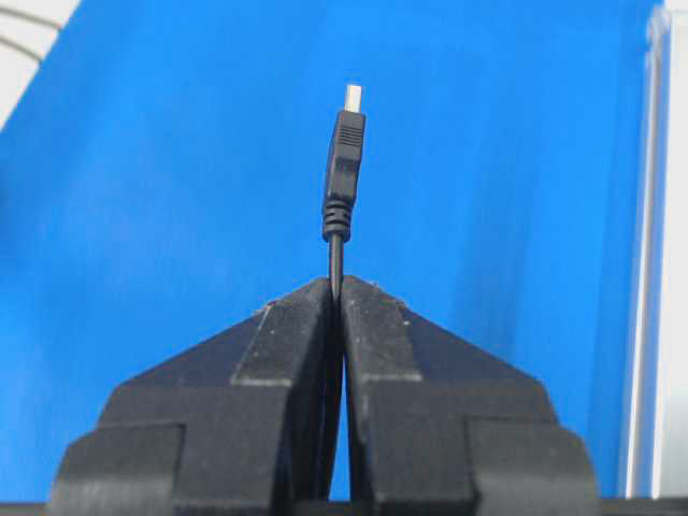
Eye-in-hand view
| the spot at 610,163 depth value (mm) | 251 |
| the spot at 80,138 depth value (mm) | 274 |
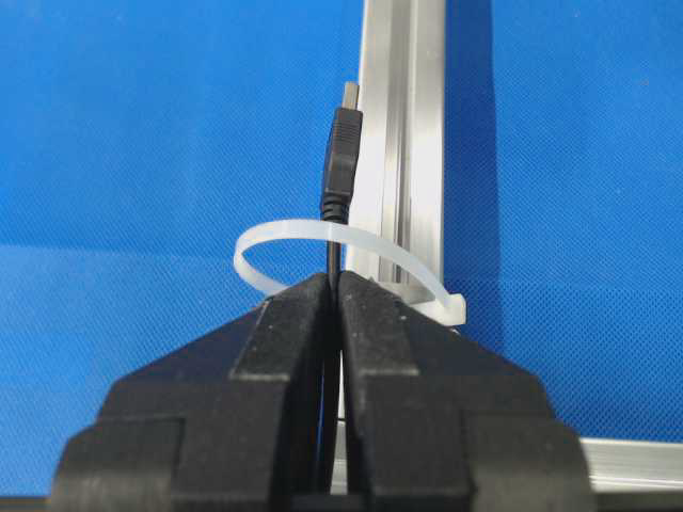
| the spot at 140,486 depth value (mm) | 64 |
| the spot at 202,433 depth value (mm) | 71 |
